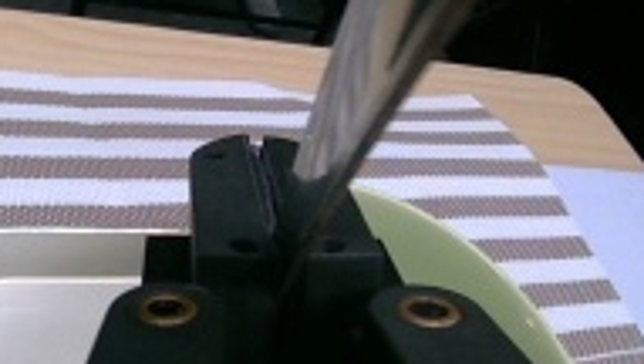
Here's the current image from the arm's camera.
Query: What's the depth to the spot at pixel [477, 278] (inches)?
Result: 8.4
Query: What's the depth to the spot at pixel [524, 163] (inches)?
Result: 14.9
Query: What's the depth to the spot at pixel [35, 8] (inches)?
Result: 45.5
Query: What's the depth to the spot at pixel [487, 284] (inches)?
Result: 8.4
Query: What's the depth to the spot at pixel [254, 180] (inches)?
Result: 4.2
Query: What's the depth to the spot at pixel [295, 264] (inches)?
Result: 3.3
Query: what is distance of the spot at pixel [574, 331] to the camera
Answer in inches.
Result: 12.5
